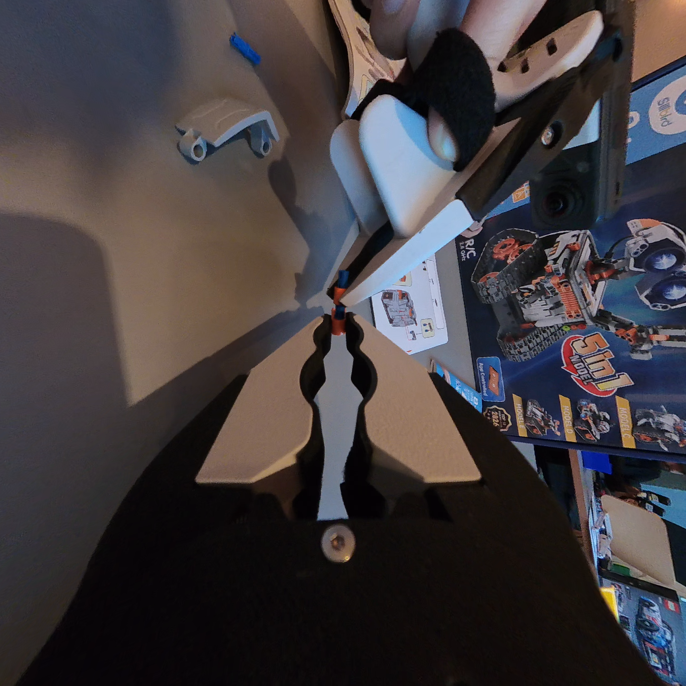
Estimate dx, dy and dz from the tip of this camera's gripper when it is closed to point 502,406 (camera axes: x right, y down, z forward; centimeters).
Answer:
(18.8, 8.8, 18.3)

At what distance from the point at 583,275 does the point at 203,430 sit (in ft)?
1.132

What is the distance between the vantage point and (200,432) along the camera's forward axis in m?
0.075

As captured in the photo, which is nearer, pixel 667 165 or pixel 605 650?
pixel 605 650

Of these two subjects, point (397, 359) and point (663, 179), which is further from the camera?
point (663, 179)

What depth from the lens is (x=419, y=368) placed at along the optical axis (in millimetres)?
98

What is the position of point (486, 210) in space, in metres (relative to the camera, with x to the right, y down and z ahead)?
(0.059, -0.054, 0.117)

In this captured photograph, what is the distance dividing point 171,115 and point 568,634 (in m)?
0.192

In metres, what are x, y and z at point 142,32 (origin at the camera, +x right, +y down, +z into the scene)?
(-0.082, -0.127, 0.118)

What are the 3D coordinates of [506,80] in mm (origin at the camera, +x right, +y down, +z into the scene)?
(70, -113, 124)

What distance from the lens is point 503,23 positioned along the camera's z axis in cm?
9.1

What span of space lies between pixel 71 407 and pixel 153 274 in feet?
0.173

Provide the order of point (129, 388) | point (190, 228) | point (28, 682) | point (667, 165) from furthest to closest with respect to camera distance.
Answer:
point (667, 165)
point (190, 228)
point (129, 388)
point (28, 682)

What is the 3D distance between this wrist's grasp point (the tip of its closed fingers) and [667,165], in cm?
30.8

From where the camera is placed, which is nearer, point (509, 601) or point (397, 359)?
point (509, 601)

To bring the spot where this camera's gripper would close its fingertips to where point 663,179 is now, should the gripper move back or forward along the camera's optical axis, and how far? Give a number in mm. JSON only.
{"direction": "forward", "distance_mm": 84}

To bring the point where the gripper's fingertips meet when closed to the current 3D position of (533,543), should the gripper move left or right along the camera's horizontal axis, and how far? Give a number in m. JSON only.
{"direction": "right", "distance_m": 0.037}

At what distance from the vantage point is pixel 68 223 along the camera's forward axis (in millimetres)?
95

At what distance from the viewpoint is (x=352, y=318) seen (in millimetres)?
126

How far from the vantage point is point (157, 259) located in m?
0.113

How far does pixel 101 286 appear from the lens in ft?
0.326

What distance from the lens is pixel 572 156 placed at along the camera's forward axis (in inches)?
6.32

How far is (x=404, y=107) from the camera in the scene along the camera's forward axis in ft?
0.355

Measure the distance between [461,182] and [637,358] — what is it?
0.872 ft

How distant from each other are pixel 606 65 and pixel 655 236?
21.2cm

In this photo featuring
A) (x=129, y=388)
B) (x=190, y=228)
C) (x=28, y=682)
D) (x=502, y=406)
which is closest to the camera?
(x=28, y=682)

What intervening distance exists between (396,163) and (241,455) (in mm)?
116
